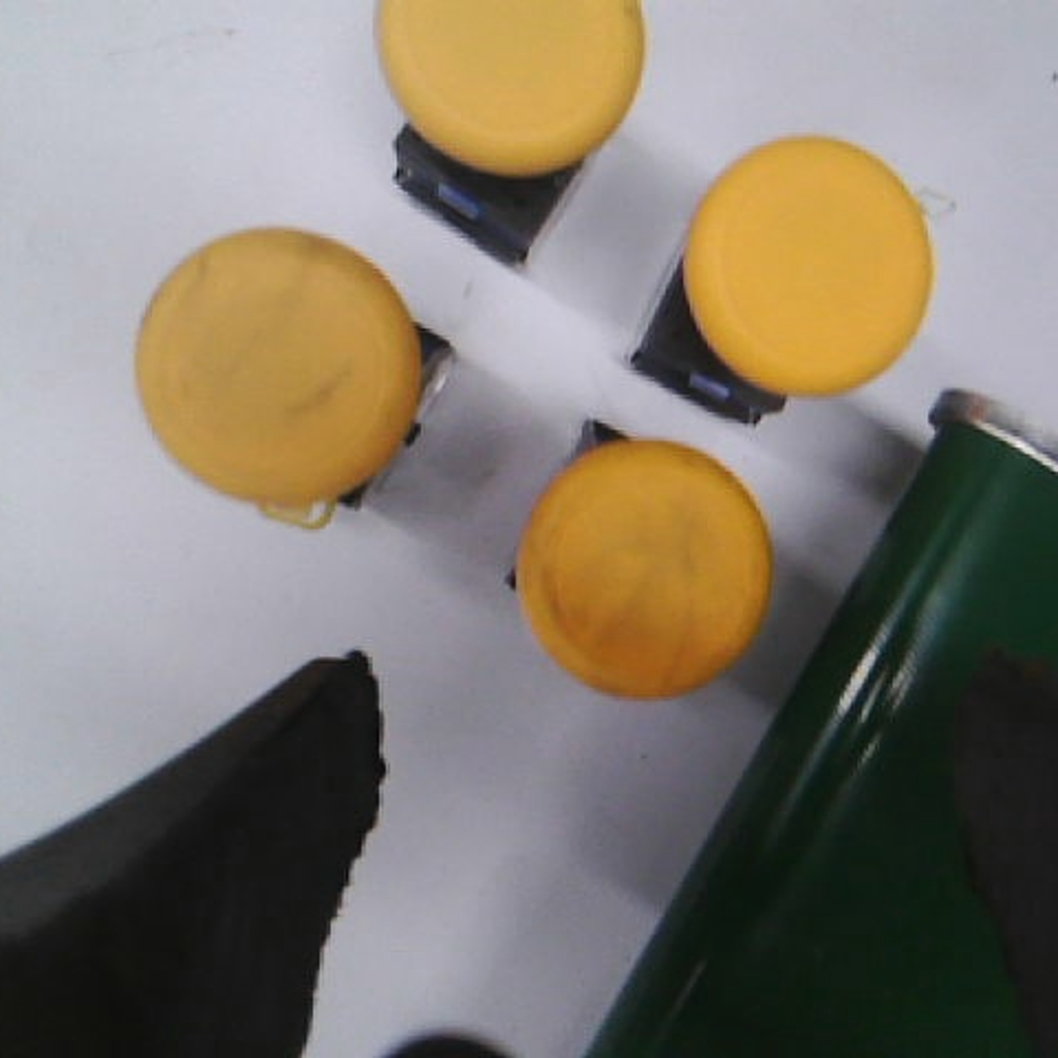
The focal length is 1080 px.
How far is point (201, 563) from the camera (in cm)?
22.0
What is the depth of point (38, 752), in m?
0.216
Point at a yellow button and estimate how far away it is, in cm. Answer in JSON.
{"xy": [807, 270], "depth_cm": 16.2}
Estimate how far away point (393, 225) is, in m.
0.225
